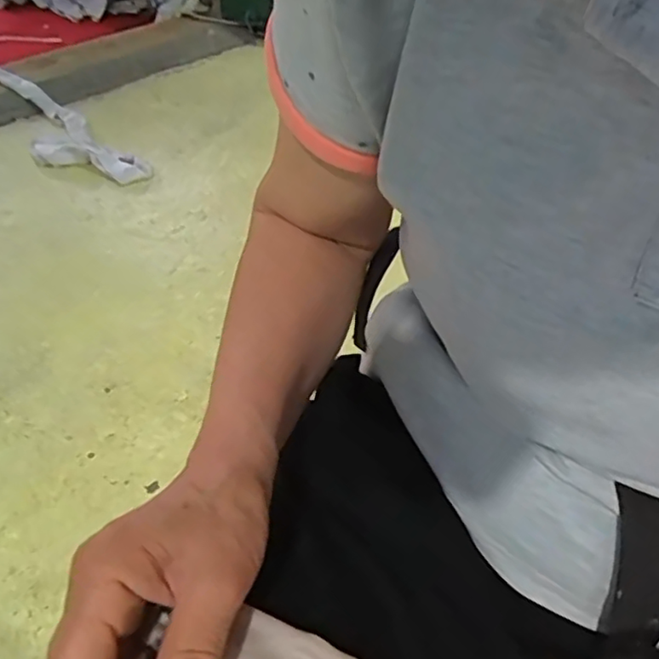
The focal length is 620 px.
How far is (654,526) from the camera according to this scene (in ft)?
0.88

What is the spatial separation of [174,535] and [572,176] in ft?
0.66

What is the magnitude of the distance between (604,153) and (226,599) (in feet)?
0.70

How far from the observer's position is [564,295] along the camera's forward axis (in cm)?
22.2

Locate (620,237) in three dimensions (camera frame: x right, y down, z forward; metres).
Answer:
(0.095, -0.030, 0.202)

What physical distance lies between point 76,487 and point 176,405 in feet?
0.62

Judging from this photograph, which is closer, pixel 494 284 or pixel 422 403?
pixel 494 284

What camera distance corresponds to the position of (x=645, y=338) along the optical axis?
0.699ft

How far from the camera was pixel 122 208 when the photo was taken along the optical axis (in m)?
1.38

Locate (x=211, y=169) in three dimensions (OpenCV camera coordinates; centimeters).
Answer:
(-29.3, -39.6, 155.3)

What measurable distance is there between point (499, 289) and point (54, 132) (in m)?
1.60

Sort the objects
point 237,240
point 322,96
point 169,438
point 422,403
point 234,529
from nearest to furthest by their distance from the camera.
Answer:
1. point 234,529
2. point 322,96
3. point 422,403
4. point 169,438
5. point 237,240

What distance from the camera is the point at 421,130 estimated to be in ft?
0.79

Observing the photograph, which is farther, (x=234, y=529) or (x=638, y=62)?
(x=234, y=529)

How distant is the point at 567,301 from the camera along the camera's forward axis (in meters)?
0.22

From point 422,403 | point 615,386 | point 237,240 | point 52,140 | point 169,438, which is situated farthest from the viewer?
point 52,140

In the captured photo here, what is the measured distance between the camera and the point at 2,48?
6.633 feet

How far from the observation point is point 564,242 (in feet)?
0.70

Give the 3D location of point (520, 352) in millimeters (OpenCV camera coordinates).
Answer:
(77, 10, 248)

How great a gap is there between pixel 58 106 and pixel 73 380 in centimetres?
97.6

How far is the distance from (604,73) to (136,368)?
93.1cm

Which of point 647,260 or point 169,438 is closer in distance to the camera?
point 647,260

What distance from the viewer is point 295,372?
13.69 inches
